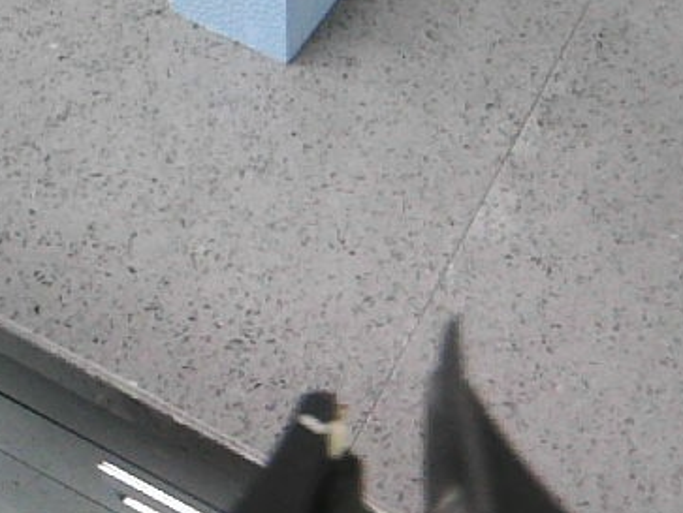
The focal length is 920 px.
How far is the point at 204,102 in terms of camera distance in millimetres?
383

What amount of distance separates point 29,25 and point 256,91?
0.103m

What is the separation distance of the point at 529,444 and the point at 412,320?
0.194 ft

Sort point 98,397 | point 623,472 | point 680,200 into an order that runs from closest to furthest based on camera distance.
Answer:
1. point 623,472
2. point 98,397
3. point 680,200

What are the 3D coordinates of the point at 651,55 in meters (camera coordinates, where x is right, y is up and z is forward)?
(0.138, 0.089, 0.405)

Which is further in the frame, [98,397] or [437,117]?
[437,117]

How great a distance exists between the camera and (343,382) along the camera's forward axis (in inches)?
12.82

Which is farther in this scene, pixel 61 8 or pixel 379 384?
pixel 61 8

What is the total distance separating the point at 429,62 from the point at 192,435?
186 millimetres

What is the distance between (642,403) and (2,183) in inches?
9.85

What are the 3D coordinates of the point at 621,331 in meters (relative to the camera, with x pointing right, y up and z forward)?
(0.103, -0.027, 0.339)

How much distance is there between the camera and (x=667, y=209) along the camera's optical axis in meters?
0.366

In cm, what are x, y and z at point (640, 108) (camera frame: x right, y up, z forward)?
(12.8, 6.3, 39.0)

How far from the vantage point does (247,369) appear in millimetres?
327

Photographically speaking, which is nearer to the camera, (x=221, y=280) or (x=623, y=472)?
(x=623, y=472)

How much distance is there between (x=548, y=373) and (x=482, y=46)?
15.4 cm

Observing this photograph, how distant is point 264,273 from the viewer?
0.345 meters

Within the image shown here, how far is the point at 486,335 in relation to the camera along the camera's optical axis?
0.336 metres

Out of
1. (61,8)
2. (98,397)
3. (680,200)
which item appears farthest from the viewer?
(61,8)

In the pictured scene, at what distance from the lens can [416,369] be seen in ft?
1.079

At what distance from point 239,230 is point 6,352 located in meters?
0.098

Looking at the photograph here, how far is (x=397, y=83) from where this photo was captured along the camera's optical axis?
39.2 cm

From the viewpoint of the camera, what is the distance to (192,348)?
1.082 ft
